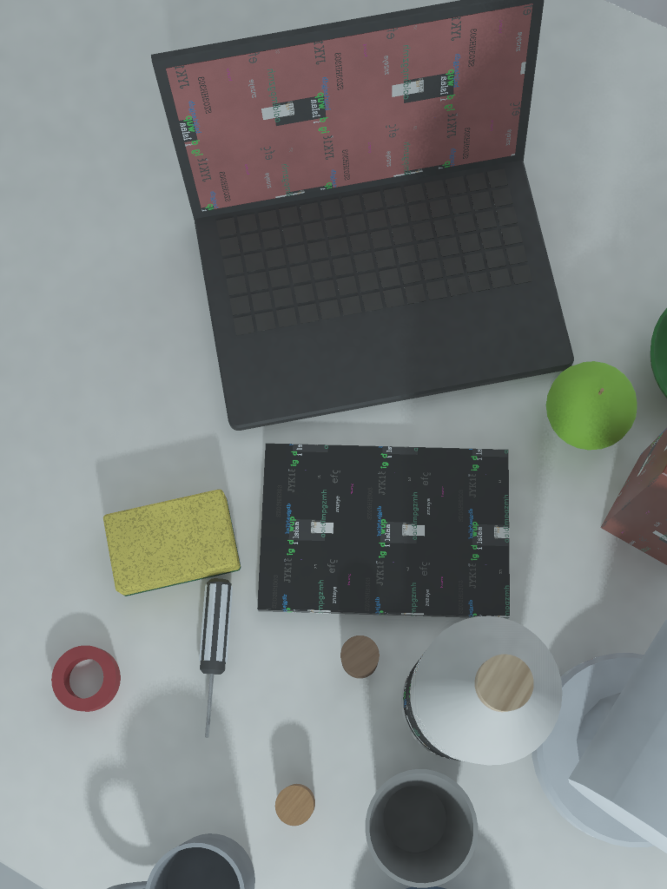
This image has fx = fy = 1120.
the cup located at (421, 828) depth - 870 millimeters
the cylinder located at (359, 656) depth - 857 millimeters
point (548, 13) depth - 1060 millimeters
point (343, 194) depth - 1003 millimeters
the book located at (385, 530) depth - 922 millimeters
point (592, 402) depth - 891 millimeters
